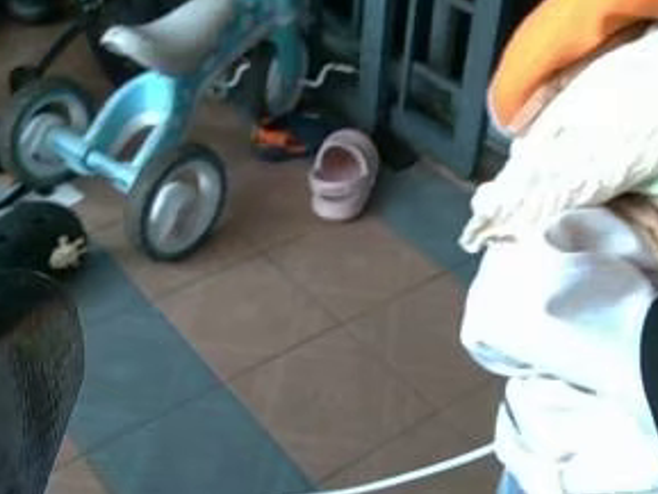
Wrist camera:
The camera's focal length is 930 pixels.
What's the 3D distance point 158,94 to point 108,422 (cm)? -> 48 centimetres.
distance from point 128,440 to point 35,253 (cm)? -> 30 centimetres.
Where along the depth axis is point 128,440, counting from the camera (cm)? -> 106 centimetres.
